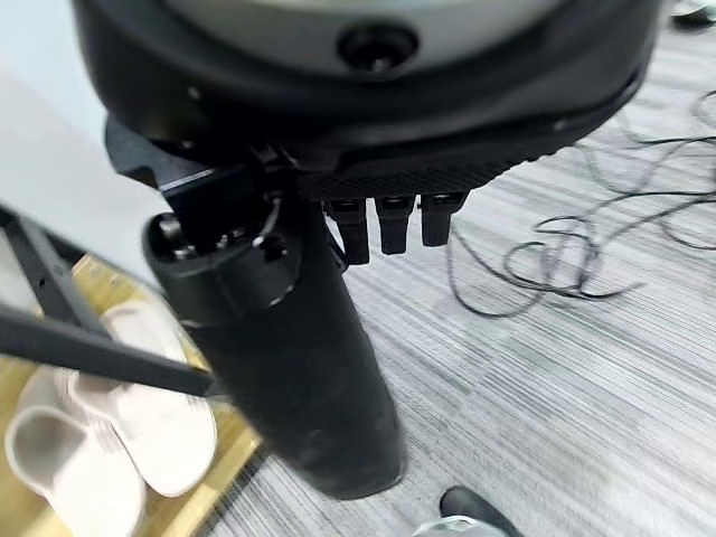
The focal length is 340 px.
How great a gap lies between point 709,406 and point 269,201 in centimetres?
67.9

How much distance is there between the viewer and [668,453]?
1.502 feet

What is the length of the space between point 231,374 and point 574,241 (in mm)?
709

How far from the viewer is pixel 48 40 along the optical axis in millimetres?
215

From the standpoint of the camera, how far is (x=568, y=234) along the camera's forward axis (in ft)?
2.082

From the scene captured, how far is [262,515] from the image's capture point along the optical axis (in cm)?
58.6

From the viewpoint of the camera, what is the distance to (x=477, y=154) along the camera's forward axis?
0.189ft

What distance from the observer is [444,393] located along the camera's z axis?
578 millimetres

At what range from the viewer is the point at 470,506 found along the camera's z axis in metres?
0.477

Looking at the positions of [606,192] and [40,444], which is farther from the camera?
[606,192]

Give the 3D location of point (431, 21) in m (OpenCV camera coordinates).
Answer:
(0.009, -0.030, 0.040)

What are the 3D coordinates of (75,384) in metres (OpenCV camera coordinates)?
(-0.303, 0.116, 0.366)

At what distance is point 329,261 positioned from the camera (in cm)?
7.2

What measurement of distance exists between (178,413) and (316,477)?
35.6 centimetres

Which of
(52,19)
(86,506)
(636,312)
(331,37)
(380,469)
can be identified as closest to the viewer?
(331,37)

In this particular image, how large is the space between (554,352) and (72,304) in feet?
2.057

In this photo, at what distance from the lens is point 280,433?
0.242ft

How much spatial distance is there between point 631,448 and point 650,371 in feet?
0.383

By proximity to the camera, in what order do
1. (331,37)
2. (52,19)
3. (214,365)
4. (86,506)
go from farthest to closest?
1. (86,506)
2. (52,19)
3. (214,365)
4. (331,37)

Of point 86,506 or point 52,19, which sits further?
point 86,506

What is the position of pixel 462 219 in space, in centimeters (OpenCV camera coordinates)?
(22.4, -12.2, 71.9)

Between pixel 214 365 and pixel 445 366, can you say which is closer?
pixel 214 365

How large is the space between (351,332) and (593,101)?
5.9 cm
